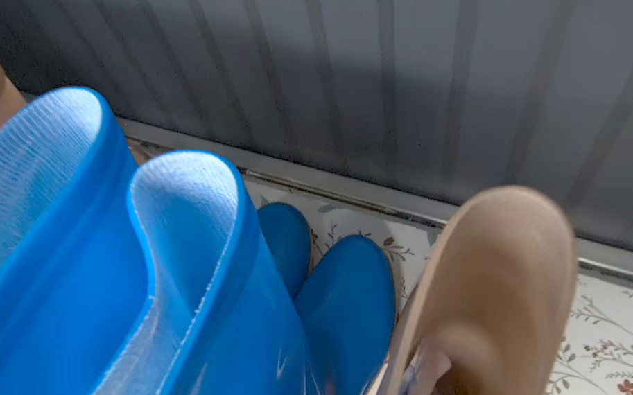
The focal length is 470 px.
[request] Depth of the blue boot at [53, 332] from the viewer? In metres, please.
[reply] 0.181 metres
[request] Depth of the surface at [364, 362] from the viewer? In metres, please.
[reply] 0.350 metres
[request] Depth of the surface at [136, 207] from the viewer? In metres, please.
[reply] 0.167 metres
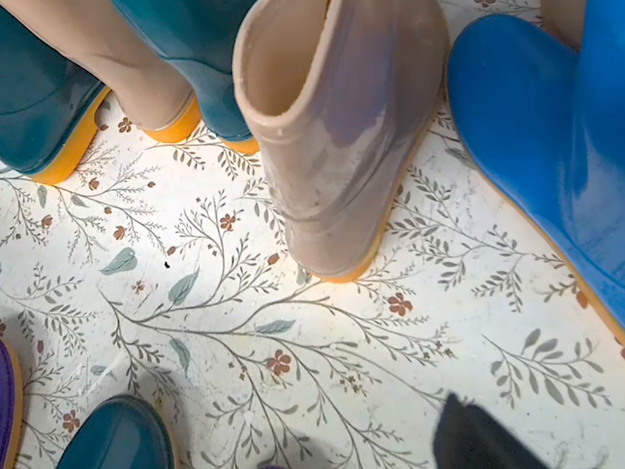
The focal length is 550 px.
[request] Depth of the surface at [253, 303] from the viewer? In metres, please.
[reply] 0.420 metres
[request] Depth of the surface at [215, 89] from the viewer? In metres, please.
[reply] 0.356 metres
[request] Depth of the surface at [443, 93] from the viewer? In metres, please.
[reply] 0.446 metres
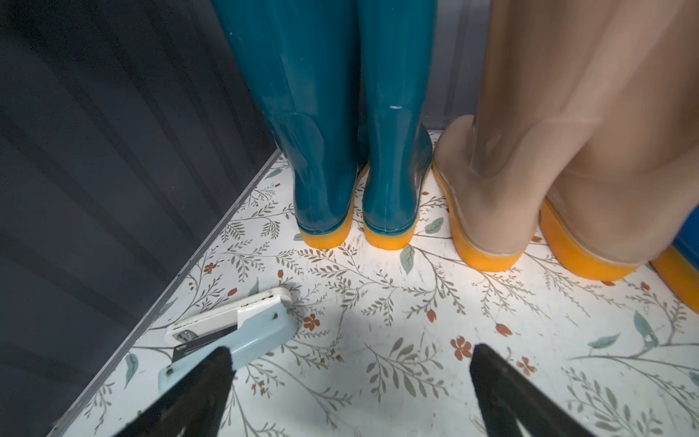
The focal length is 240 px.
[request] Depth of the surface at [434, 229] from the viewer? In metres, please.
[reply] 0.277 metres
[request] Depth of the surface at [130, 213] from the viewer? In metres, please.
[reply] 0.268 metres
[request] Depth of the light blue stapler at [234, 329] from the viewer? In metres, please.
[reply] 0.197 metres
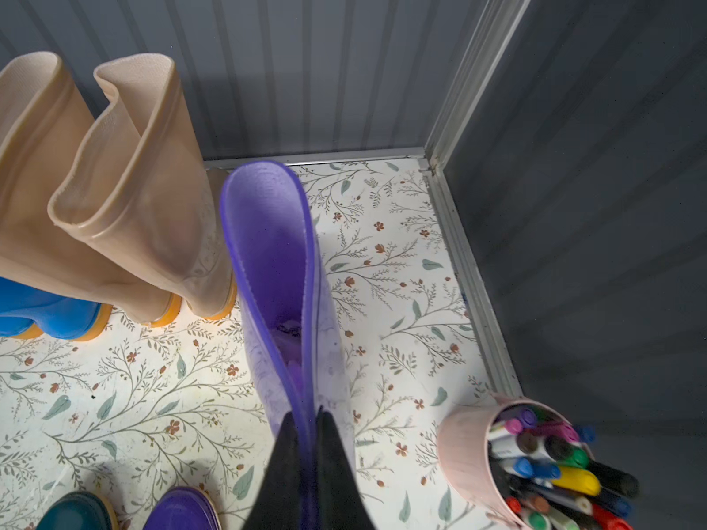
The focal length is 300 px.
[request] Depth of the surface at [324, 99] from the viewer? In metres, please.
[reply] 0.489 metres
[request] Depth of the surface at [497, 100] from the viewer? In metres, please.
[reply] 0.463 metres
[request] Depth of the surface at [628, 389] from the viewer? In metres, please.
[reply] 0.323 metres
